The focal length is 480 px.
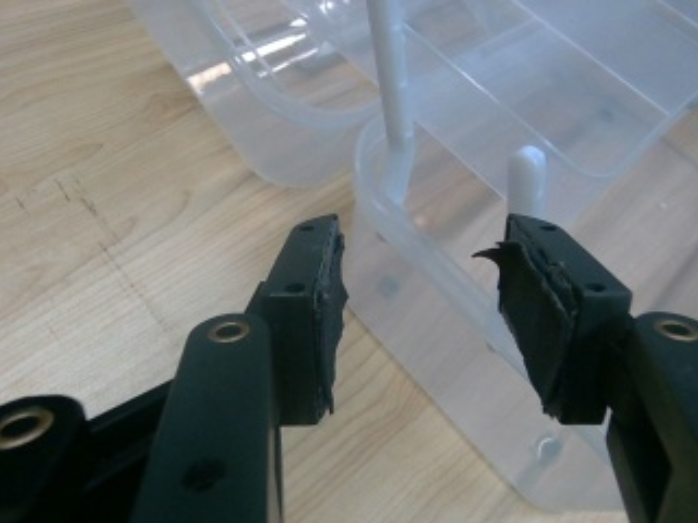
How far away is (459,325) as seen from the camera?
0.263 m

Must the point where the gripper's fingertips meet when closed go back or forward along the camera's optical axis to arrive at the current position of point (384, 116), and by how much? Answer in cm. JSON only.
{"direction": "forward", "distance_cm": 5.3}

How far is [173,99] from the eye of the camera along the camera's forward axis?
0.319m

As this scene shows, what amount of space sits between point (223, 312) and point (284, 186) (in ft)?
0.292

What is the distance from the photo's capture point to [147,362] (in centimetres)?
23.4

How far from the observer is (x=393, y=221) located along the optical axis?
17.1 cm

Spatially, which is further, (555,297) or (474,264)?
(474,264)

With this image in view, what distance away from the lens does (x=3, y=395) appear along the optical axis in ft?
0.722

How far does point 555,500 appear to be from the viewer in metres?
0.223

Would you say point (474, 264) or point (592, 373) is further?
point (474, 264)

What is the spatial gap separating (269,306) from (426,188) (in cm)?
24.3

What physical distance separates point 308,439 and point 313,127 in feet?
0.658

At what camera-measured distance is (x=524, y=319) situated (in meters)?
0.096

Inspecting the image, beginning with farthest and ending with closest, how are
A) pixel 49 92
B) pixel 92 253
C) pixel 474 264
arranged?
pixel 49 92
pixel 474 264
pixel 92 253

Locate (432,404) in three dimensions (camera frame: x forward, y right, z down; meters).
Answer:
(0.240, 0.043, 0.073)

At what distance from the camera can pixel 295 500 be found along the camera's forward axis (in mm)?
212

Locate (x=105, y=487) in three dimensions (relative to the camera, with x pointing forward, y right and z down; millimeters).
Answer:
(65, -32, 30)

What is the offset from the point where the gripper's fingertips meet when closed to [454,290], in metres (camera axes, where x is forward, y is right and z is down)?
(0.051, 0.018, 0.008)

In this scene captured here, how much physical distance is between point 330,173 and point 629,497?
261 mm

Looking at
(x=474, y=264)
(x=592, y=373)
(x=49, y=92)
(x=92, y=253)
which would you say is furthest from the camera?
(x=49, y=92)

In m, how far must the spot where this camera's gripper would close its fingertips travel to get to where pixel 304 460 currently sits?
0.147

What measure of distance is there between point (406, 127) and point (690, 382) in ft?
0.408

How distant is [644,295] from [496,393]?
0.130 metres

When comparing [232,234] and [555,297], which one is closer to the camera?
[555,297]

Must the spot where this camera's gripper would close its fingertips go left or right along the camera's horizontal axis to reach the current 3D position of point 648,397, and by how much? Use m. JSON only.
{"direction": "right", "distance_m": 0.023}

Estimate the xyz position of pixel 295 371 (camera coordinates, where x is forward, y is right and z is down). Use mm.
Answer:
(84, -9, 19)

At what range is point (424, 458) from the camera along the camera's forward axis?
8.91 inches
